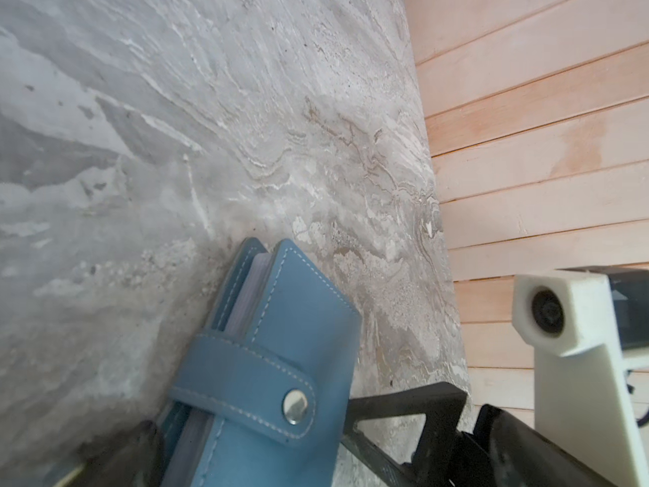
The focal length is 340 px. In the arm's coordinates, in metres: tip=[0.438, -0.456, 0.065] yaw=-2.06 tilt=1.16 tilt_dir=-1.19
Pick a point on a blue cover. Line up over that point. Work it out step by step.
Blue cover: at (264, 470)
Going straight down, the gripper lands at: (268, 431)
Gap right in the picture ~ 0.005 m
Gap up in the picture ~ -0.011 m
Picture right, in the arm's axes = (cos(yaw), sin(yaw)) = (cos(-2.06), sin(-2.06)) = (-0.470, -0.883)
Picture up, in the arm's axes = (-sin(yaw), cos(yaw)) = (0.883, -0.470)
Move = gap right * picture right + gap up * picture up = 0.005 * (-0.470, -0.883) + (-0.011) * (0.883, -0.470) = (-0.012, 0.001) m
New position = tip + move = (0.438, -0.456) + (-0.012, 0.001) = (0.426, -0.455) m
Distance to move = sqrt((-0.012)**2 + 0.001**2) = 0.012 m
Lined up before moving (within 0.02 m)? 0.012 < 0.02, so yes
